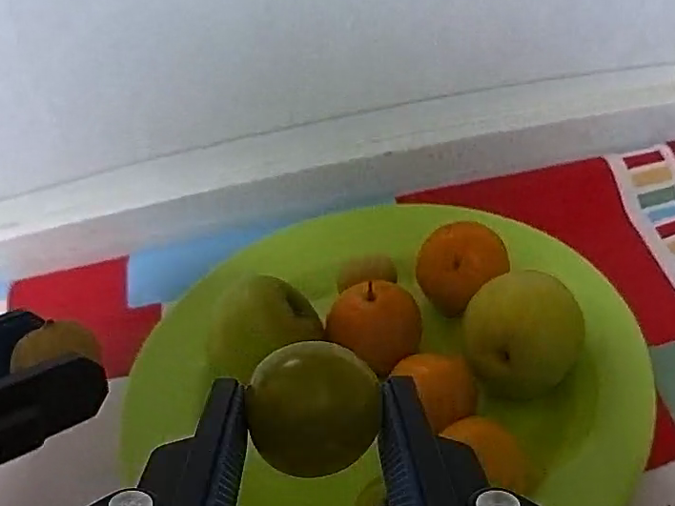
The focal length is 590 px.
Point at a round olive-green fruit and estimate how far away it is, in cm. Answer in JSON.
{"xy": [314, 407], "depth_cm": 10.8}
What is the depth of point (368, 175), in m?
0.33
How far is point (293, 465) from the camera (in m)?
0.11
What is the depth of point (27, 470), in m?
0.24
